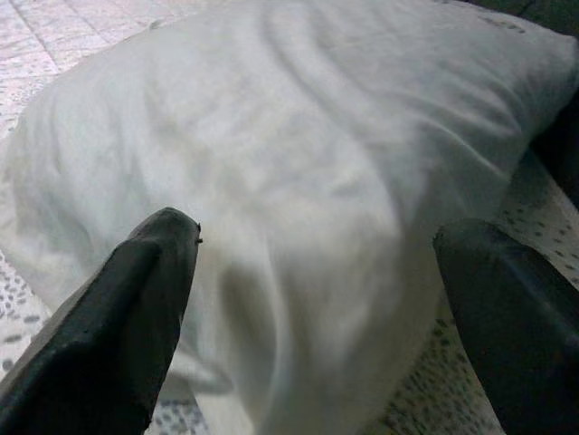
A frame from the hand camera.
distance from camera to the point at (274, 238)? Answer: 115 millimetres.
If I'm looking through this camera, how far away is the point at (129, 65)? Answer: 208 millimetres.
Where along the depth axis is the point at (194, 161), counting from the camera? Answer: 142 millimetres.
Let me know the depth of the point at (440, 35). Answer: 254 millimetres.
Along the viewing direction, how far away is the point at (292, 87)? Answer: 168 millimetres.
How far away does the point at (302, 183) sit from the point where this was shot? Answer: 128 millimetres.
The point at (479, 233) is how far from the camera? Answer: 86 millimetres.
